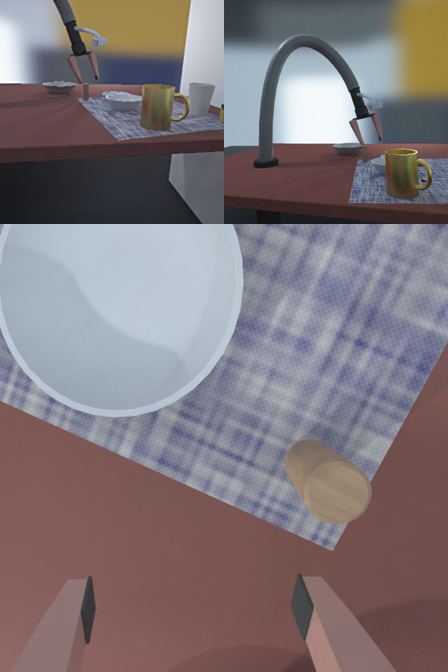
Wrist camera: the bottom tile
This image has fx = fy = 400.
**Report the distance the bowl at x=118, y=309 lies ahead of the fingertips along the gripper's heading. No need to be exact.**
4 inches

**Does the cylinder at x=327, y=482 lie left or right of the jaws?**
right

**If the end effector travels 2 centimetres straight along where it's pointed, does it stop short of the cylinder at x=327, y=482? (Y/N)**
N

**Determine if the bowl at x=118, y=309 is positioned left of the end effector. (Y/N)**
Y

